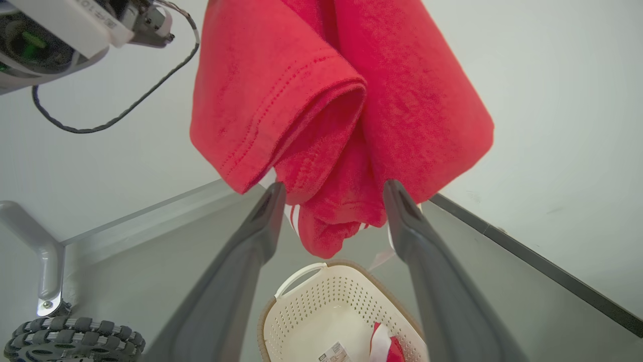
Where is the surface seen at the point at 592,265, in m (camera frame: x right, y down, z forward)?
(0.584, 0.186, 0.514)

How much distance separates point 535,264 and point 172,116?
3.415 feet

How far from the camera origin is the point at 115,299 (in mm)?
606

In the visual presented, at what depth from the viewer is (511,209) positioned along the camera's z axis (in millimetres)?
630

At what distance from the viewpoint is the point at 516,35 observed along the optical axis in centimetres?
51.1

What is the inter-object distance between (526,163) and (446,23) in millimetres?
393

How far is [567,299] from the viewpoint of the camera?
0.573 m

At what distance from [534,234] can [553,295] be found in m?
0.161

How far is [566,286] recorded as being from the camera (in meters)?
0.569

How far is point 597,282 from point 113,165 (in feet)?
4.004

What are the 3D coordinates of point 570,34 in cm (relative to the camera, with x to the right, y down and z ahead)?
(46.0, -26.6, 43.9)

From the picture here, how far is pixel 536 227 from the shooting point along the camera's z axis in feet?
1.935

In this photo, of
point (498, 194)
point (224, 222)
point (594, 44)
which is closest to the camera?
point (594, 44)

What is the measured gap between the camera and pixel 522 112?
547 millimetres

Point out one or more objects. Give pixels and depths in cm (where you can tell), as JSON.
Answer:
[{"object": "basket", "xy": [302, 322]}, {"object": "ridged wheel", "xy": [76, 336], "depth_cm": 35.7}]

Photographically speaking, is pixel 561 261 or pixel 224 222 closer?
pixel 561 261

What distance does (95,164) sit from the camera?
0.661 meters

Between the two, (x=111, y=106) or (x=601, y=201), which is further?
(x=111, y=106)
